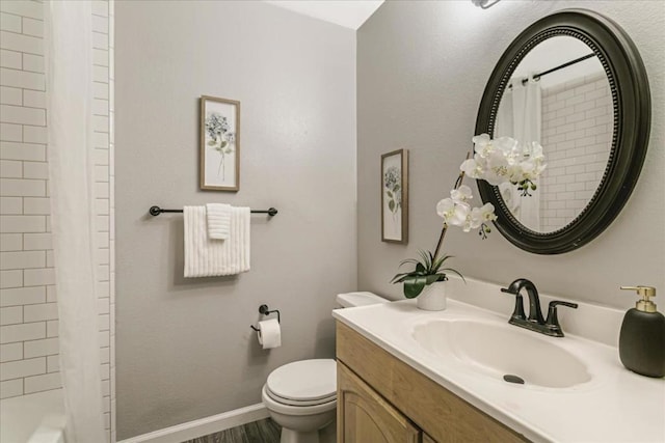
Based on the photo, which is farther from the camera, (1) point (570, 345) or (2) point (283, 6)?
(2) point (283, 6)

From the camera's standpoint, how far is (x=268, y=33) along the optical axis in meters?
1.87

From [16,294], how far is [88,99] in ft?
2.98

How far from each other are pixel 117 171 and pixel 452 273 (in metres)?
1.67

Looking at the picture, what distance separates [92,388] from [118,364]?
381 millimetres

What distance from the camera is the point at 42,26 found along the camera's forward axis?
139cm

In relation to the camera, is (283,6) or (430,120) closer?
(430,120)

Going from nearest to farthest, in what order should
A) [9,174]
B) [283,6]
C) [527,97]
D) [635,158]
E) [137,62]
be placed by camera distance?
[635,158], [527,97], [9,174], [137,62], [283,6]

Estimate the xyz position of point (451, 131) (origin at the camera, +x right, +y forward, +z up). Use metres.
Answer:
(0.53, 1.37, 0.40)

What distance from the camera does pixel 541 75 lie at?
1.02 meters

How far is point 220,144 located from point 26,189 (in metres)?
0.86

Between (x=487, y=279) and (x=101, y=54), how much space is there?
2.02 m

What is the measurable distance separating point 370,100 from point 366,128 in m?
0.17

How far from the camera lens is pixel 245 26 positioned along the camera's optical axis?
5.94 feet

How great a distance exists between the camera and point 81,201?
116cm

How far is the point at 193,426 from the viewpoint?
1688 mm

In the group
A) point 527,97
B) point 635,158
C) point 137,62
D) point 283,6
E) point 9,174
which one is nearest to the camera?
point 635,158

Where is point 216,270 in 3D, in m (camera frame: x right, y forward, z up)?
(-0.63, 1.67, -0.26)

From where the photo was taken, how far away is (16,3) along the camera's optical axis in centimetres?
133

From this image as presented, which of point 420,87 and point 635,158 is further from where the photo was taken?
point 420,87

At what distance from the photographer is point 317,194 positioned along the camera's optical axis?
6.64ft

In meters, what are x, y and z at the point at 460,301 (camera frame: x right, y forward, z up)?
(0.53, 1.28, -0.33)

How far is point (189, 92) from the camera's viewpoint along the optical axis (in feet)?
5.52
